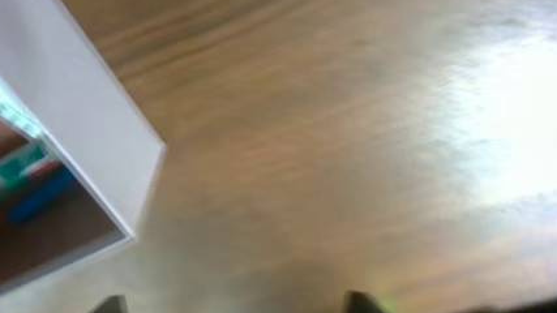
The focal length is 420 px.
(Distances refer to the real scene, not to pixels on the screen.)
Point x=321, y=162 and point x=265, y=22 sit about 102 mm from each other.
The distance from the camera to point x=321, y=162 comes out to 295 mm.
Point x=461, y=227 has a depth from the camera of 335 mm.
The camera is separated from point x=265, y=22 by 243 mm.
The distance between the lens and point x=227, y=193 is 304 mm.
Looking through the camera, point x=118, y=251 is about 326 mm away.
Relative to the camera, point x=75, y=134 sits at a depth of 184 mm.
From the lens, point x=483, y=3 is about 248 mm away.
